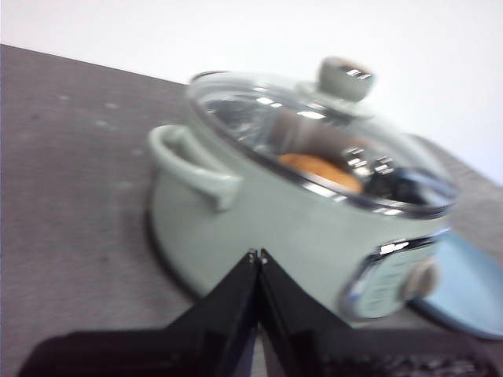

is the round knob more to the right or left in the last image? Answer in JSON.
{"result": "right"}
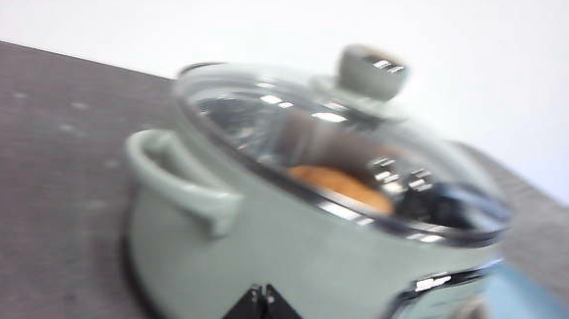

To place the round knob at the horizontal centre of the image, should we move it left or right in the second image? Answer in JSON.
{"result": "left"}
